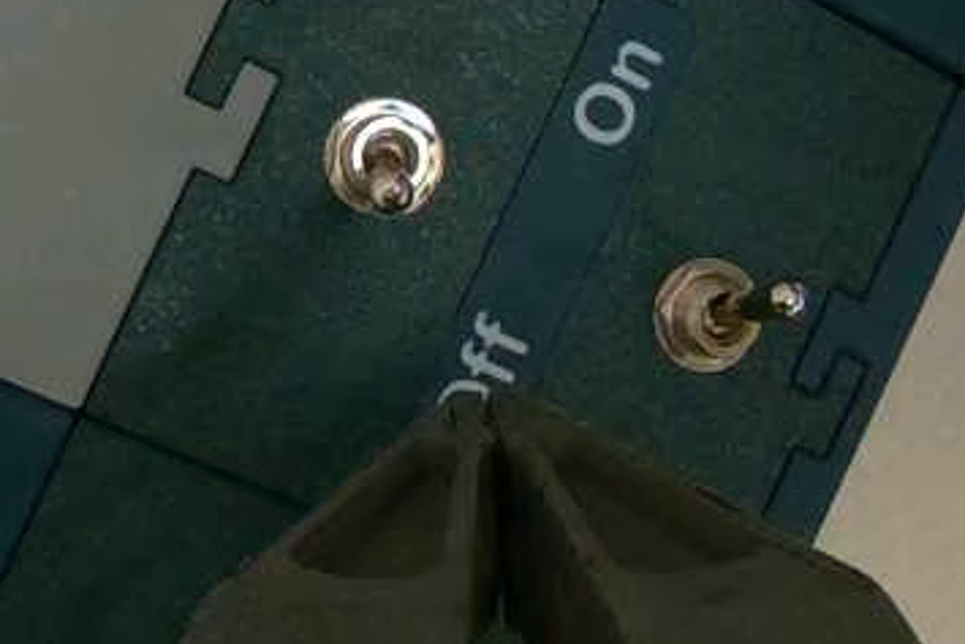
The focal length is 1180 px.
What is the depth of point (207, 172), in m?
0.162
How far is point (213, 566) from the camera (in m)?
0.165
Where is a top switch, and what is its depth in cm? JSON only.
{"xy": [384, 153], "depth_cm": 16.6}
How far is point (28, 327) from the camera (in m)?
0.159
